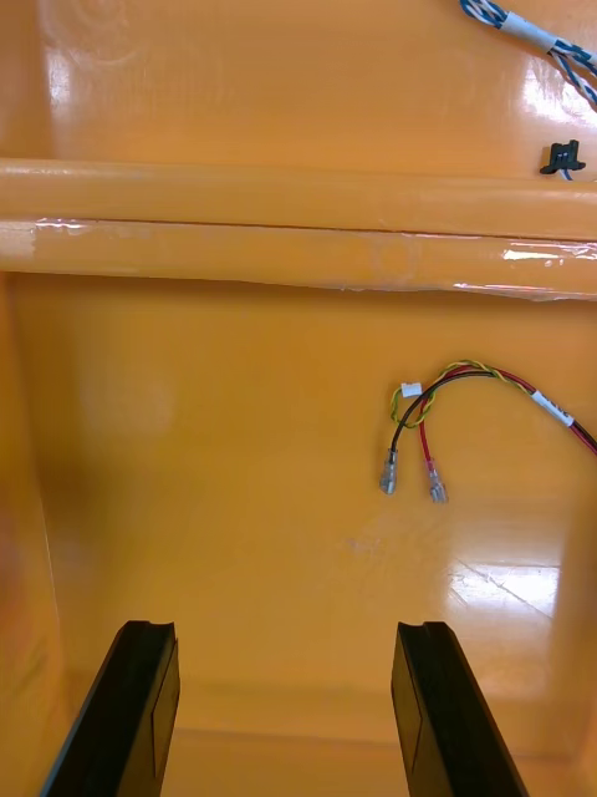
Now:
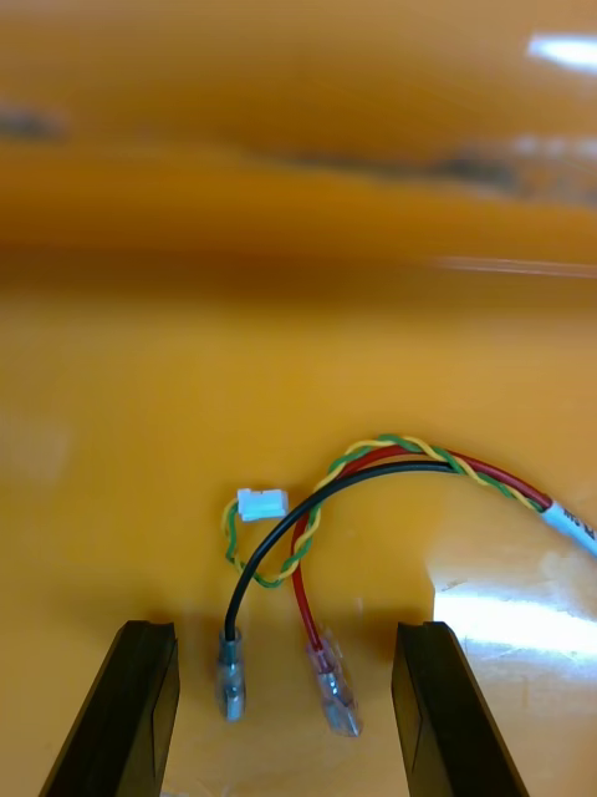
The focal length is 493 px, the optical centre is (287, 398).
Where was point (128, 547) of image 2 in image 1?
[348, 411]
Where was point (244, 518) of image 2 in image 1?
[403, 395]
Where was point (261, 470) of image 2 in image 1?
[410, 375]
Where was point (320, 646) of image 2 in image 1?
[430, 459]
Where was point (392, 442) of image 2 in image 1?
[467, 363]
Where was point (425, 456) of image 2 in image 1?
[481, 369]
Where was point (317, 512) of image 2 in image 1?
[433, 394]
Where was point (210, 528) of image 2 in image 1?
[385, 402]
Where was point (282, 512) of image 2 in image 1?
[419, 393]
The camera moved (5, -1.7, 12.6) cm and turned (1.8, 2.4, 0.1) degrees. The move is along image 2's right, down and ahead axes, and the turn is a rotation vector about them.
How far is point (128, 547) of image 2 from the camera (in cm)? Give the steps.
Same point in image 1: (348, 411)
Lens distortion: small
Corrected for the turn = (348, 411) rotated by (-1.8, -2.4, -0.1) degrees = (327, 426)
Parallax in x = 327 − 128 = 199 px
Pixels from centre = 327 − 287 = 40 px
Depth = (focal length × move right − pixels from centre × move ahead) / parallax = (493 × 5 − 40 × 12.6) / 199 = (2465 − 504) / 199 = 1961 / 199 = 9.9 cm
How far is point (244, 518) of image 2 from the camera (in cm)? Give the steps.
Same point in image 1: (403, 395)
Lens distortion: small
Corrected for the turn = (403, 395) rotated by (-1.8, -2.4, -0.1) degrees = (381, 410)
Parallax in x = 381 − 244 = 137 px
Pixels from centre = 381 − 287 = 94 px
Depth = (focal length × move right − pixels from centre × move ahead) / parallax = (493 × 5 − 94 × 12.6) / 137 = (2465 − 1184.4) / 137 = 1280.6 / 137 = 9.3 cm
